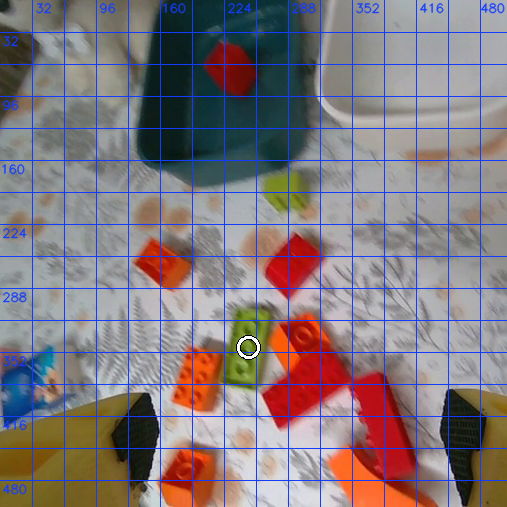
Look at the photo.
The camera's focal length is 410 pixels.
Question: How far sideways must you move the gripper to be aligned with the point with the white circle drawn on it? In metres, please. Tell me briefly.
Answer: Approximately 0.038 m left.

